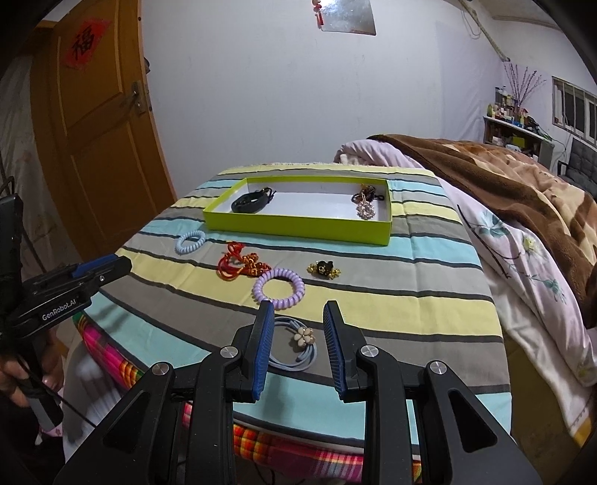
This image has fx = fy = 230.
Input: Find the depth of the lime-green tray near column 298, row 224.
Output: 29 centimeters
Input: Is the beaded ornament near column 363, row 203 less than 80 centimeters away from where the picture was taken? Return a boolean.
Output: true
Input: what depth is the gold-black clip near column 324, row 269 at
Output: 24 centimeters
